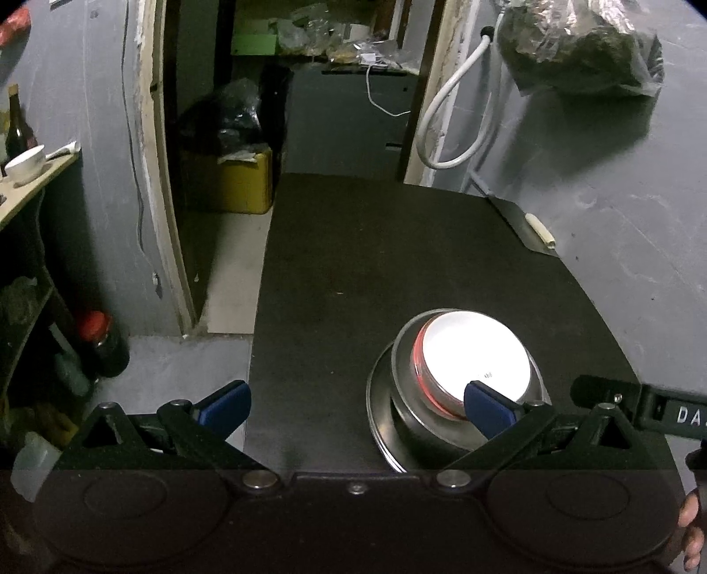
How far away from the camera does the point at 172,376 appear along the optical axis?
1023 mm

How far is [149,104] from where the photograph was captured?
22.67 inches

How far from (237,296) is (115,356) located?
0.57m

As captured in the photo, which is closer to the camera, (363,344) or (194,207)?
(363,344)

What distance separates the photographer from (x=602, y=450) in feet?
0.19

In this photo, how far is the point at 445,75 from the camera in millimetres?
652

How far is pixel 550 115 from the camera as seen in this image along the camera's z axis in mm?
486

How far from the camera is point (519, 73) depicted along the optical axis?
38.6 cm

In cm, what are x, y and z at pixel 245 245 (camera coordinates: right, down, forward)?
(-56.4, -29.4, 156.8)

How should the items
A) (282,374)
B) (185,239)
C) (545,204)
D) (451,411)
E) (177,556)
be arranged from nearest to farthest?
(177,556) → (451,411) → (282,374) → (545,204) → (185,239)

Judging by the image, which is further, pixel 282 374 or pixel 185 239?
pixel 185 239

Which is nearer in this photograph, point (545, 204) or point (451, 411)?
point (451, 411)

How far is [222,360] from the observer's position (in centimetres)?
111.1

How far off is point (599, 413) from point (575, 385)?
0.10 metres

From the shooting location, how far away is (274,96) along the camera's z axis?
1.44 meters

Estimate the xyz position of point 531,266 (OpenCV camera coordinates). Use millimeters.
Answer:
(271, -60, 466)

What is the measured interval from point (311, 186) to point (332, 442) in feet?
1.36

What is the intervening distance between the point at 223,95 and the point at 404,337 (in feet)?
5.79

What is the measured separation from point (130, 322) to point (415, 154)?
45.51 inches

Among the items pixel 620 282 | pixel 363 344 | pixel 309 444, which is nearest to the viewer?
pixel 309 444

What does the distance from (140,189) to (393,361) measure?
87.2 centimetres

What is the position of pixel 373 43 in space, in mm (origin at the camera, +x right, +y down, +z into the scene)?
(60, -1070, 1046)

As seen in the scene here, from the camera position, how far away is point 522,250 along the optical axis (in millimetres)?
494
